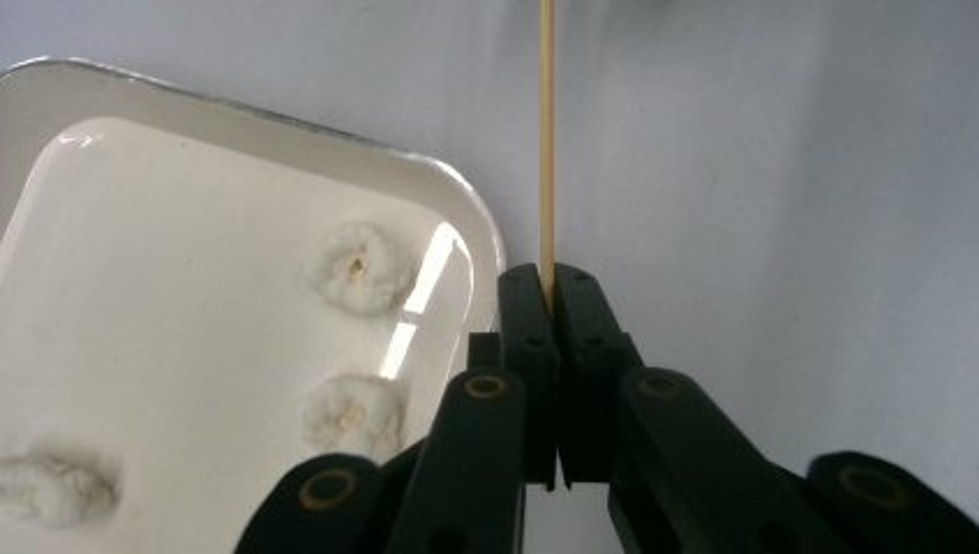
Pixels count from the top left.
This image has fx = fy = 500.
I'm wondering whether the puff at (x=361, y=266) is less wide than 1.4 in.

yes

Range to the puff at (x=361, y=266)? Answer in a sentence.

The camera sees the puff at (x=361, y=266) at a depth of 5 in.

